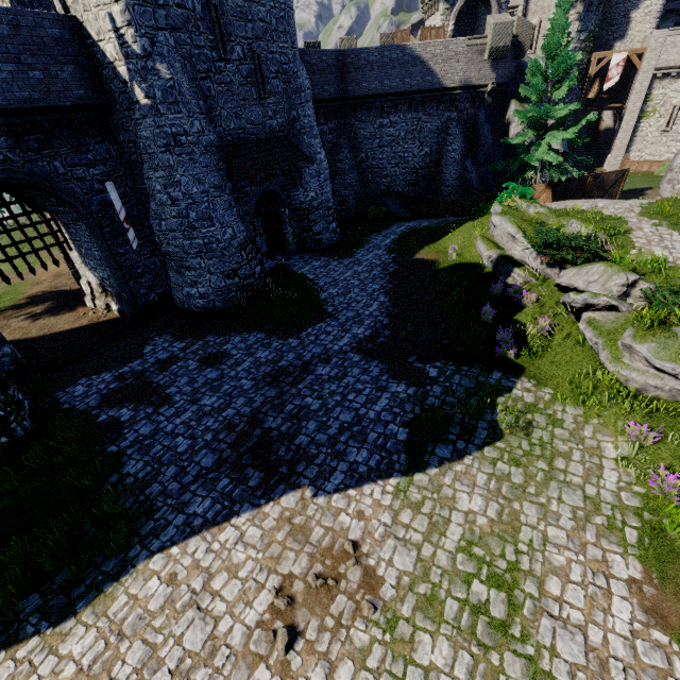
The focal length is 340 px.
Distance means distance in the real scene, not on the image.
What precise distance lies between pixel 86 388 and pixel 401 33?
3047 cm

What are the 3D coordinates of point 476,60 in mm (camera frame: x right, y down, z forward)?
(9154, -18772, 22797)

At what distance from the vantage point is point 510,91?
25062 millimetres

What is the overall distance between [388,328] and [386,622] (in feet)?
31.8

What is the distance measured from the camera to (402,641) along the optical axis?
18.5ft

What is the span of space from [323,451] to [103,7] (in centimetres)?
1617

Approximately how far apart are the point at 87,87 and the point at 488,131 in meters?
24.4

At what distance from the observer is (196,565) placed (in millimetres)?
6875

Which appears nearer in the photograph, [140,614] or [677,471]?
[140,614]

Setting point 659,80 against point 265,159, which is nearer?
point 265,159

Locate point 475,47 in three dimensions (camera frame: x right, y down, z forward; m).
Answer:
(8.93, -19.29, 22.41)

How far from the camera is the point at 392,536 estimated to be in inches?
276

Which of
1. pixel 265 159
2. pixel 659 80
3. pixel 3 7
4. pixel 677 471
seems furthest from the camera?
pixel 659 80

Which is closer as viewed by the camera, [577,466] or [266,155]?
[577,466]

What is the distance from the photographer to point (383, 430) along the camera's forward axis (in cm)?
921

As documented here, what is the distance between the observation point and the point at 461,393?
1012 cm

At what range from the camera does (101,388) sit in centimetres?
1227

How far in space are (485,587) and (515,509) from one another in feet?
5.84

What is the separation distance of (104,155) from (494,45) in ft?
78.8

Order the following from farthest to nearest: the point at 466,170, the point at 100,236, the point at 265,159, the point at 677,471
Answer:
the point at 466,170
the point at 265,159
the point at 100,236
the point at 677,471

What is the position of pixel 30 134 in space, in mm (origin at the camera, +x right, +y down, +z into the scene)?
(-11059, -7341, 12141)

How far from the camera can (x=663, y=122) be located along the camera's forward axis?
31.6 metres

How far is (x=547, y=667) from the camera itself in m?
5.26
